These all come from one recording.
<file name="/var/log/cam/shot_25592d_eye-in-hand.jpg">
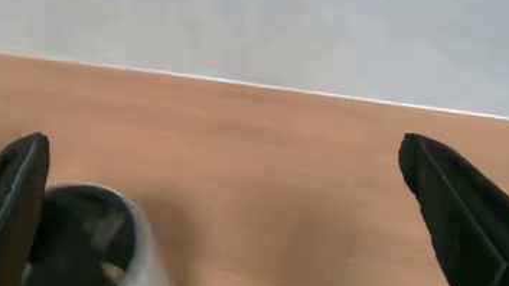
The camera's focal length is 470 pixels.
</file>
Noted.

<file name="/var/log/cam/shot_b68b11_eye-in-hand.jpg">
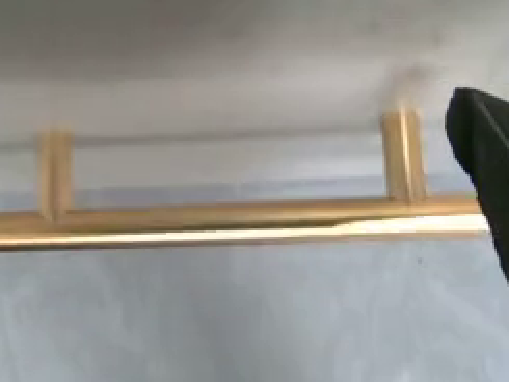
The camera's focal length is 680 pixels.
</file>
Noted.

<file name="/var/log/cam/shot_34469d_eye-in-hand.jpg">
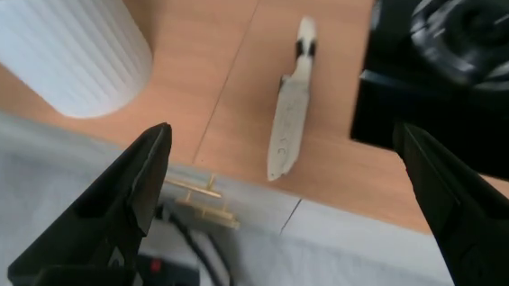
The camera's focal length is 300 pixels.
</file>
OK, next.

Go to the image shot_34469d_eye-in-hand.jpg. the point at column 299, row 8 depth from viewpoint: 18.1 inches
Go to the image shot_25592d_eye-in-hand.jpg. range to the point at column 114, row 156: 28.0 inches
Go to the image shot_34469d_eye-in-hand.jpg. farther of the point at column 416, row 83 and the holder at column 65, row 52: the point at column 416, row 83
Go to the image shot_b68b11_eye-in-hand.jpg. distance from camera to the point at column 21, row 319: 25.0 inches
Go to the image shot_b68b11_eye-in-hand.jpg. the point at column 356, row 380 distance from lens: 24.8 inches
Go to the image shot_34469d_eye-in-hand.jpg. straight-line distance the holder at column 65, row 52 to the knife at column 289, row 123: 10.3 inches
